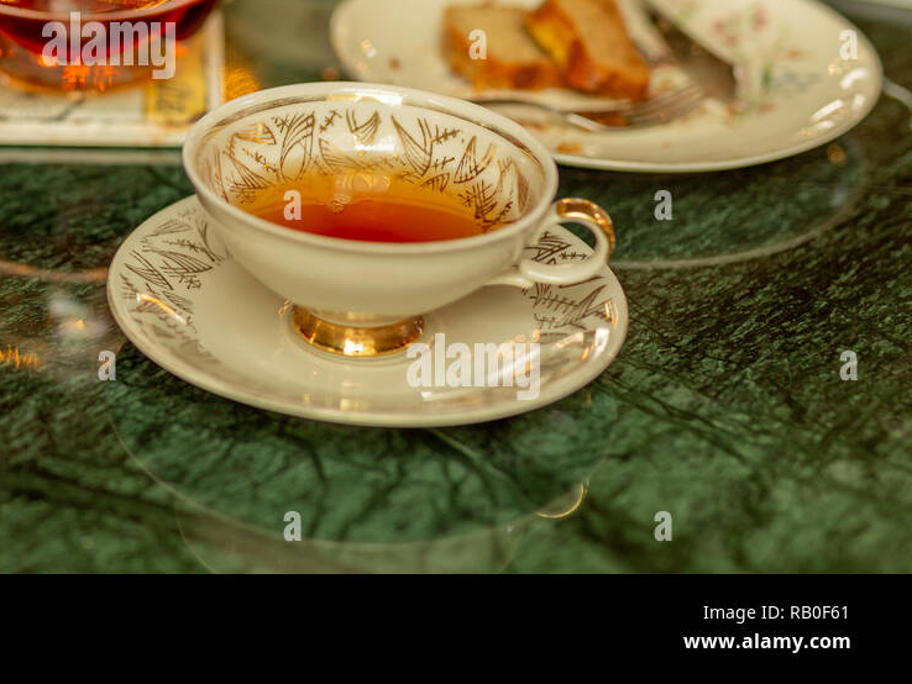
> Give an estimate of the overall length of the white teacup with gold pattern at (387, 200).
Roughly 12.7 centimeters.
